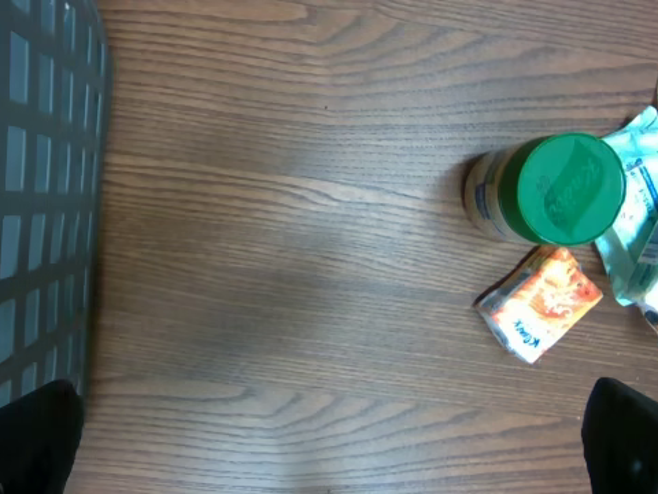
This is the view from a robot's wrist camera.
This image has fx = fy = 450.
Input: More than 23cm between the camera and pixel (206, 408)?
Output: Yes.
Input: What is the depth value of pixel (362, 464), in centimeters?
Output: ~35.0cm.
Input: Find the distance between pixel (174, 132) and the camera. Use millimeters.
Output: ~319mm.
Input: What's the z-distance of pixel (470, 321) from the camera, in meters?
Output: ~0.348m.
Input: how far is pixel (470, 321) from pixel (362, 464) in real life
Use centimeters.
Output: ~14.1cm.
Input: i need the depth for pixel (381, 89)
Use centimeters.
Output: ~32.8cm.
